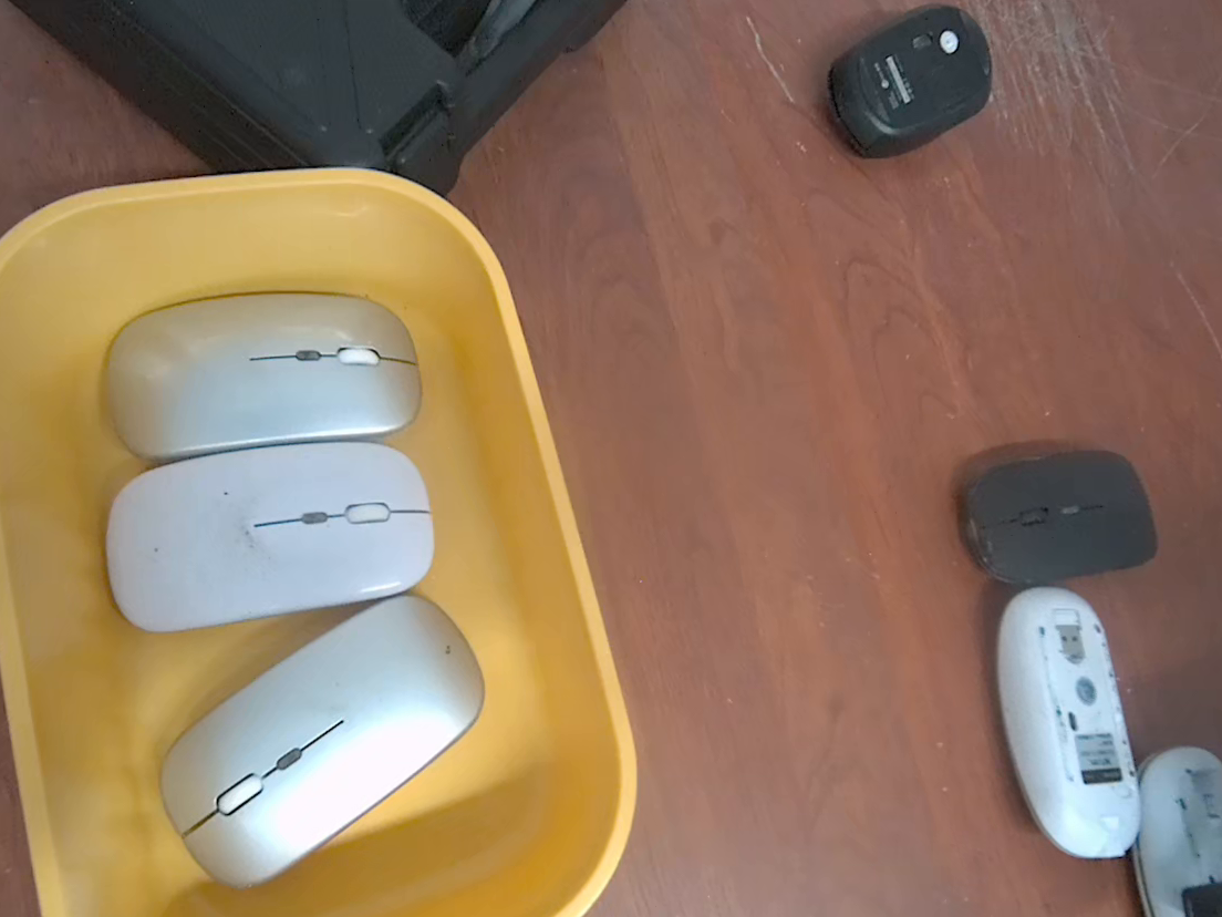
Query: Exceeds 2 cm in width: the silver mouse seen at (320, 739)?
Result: yes
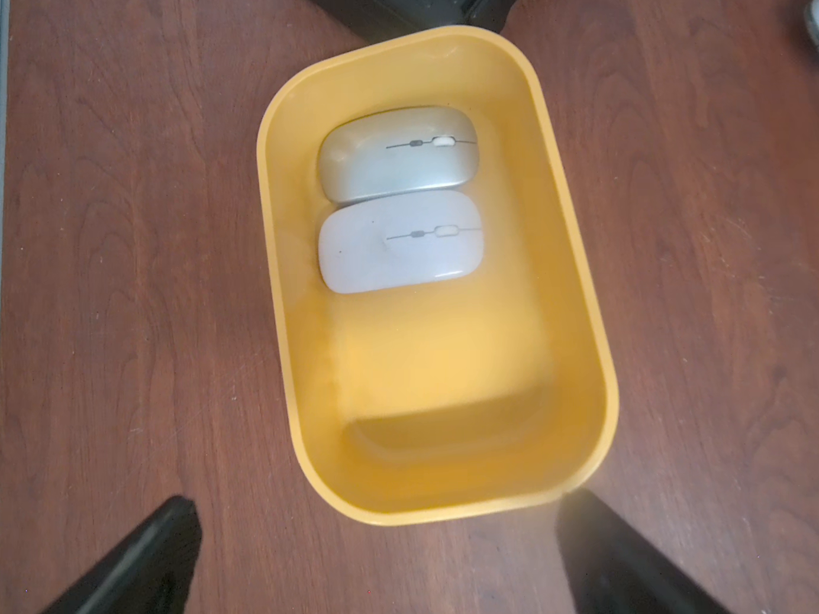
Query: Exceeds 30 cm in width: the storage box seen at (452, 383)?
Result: no
